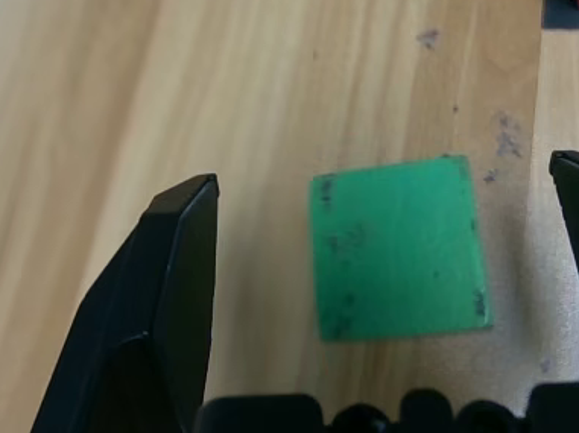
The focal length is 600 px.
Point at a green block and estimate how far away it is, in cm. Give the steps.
Location: (395, 246)
Edges: (386, 167), (406, 336)
Apparent size = √((406 - 386)² + (336 - 167)²) = 170 px
True size ≈ 3.9 cm
Depth = focal length · true size / apparent size = 600 · 3.9 / 170 = 13.8 cm
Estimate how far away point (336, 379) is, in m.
0.166
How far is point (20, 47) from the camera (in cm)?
23.1
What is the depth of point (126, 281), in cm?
8.4
